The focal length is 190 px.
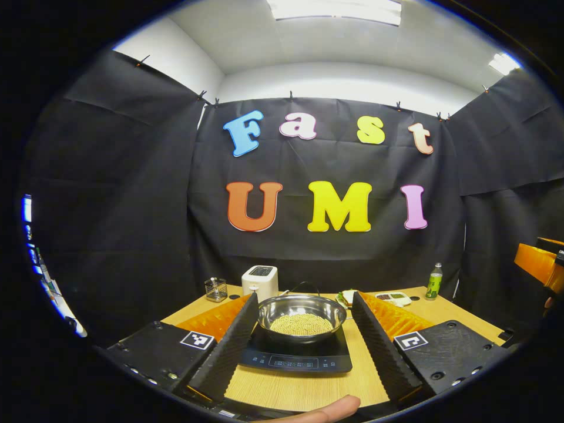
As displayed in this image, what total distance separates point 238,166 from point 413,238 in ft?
3.525

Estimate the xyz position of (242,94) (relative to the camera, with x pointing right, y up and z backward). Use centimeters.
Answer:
(-43.6, 129.1, -149.1)

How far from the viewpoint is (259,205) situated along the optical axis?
0.989m

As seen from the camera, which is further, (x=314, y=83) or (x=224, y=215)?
(x=314, y=83)

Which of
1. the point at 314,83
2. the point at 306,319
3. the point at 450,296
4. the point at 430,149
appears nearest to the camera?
the point at 306,319

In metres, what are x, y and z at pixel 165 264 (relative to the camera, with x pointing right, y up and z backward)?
(-0.612, -0.295, -0.798)

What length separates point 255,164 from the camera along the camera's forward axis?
3.303 ft

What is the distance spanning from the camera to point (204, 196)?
1.012 meters

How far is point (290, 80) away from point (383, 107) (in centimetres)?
102.5

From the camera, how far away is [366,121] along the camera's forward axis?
96.0cm

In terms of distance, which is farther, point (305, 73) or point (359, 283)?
point (305, 73)

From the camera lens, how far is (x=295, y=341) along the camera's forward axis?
35.1 cm

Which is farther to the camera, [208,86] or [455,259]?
[208,86]

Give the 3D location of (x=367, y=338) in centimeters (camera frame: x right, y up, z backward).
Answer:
(5.0, -9.2, -8.4)

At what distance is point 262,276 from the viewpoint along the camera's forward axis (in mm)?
684

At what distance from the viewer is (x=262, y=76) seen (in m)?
1.503

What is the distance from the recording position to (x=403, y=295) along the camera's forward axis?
2.048 ft

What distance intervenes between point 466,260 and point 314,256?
902mm

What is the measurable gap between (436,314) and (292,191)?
3.101 feet

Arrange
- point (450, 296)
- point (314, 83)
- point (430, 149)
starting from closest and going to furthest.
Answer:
point (450, 296) → point (430, 149) → point (314, 83)

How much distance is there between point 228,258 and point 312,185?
2.079 ft

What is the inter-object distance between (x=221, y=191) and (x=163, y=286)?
0.667m

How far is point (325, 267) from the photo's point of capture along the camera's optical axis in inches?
35.48
